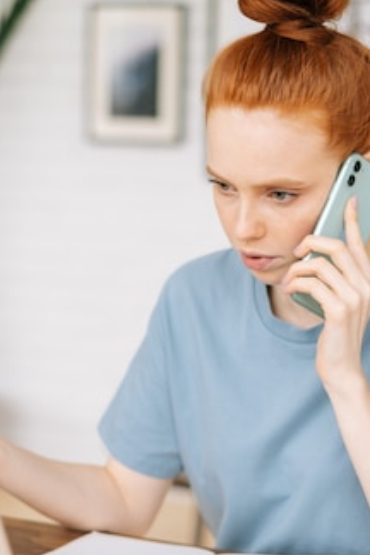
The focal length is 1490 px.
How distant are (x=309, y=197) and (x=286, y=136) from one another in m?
0.08

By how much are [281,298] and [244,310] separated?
0.05 metres

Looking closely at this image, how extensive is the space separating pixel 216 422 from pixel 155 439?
4.8 inches

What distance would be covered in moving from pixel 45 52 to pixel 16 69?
0.38 ft

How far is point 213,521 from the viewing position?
196cm

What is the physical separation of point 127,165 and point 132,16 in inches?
18.2

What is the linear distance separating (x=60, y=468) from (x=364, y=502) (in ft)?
1.24

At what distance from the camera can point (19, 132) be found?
194 inches

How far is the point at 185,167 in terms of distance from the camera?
4711mm

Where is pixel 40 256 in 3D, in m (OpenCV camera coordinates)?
(-0.48, -0.07, 4.93)

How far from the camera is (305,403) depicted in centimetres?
180

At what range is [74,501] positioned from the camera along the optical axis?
1.85 metres

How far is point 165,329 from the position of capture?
197 centimetres

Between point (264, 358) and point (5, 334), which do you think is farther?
point (5, 334)

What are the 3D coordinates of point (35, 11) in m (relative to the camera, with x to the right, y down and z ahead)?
(-0.48, -0.85, 4.83)

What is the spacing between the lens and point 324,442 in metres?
1.79

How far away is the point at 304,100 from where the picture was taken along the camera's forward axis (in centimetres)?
168

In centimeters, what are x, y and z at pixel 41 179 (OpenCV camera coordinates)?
(-47, -32, 491)

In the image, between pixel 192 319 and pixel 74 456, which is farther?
pixel 74 456

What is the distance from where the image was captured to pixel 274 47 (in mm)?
1715
